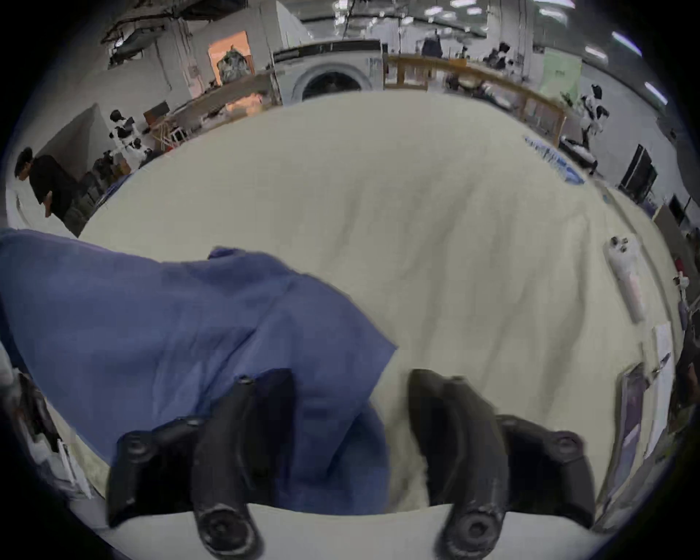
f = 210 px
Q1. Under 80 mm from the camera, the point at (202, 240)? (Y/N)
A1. N

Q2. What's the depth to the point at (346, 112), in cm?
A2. About 37.1 cm

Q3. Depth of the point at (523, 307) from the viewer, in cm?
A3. About 12.1 cm

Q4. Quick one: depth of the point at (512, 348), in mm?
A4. About 108 mm

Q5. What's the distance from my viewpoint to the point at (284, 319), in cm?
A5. About 16.9 cm

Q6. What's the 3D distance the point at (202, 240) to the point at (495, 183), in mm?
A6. About 353 mm

